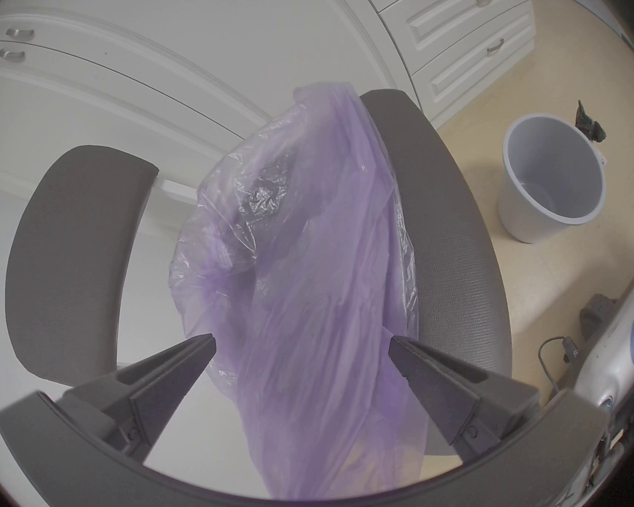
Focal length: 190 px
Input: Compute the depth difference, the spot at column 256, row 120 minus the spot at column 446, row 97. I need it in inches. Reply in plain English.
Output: About -3.1 inches.
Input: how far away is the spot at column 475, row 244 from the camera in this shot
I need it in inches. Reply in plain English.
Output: The depth is 4.5 inches.
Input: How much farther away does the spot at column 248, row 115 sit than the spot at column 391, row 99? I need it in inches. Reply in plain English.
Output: 5.7 inches, approximately.
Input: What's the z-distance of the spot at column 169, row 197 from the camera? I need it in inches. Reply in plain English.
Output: 12.0 inches.
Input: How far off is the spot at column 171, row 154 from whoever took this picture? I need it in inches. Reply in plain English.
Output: It's roughly 12.4 inches from the lens.
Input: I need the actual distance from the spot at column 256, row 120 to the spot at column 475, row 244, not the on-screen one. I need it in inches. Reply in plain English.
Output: ~16.8 inches
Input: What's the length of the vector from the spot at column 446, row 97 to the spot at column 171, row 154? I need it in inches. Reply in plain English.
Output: roughly 30.4 inches
